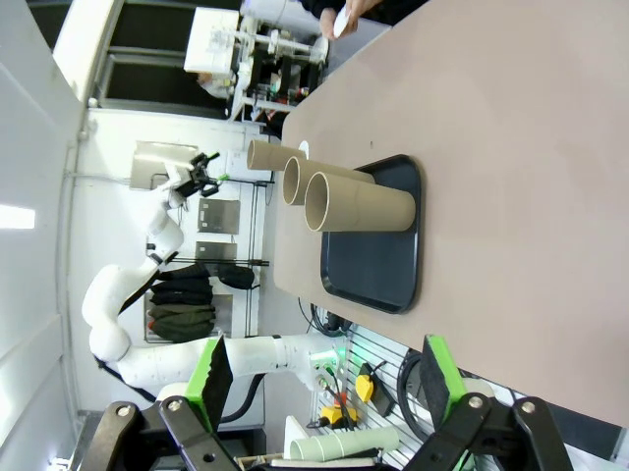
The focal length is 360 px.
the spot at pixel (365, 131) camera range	69.9 centimeters
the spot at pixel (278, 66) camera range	317.5 centimeters
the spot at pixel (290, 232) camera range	107.6 centimeters
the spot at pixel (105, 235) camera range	371.5 centimeters
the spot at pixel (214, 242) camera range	431.0 centimeters
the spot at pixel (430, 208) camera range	51.1 centimeters
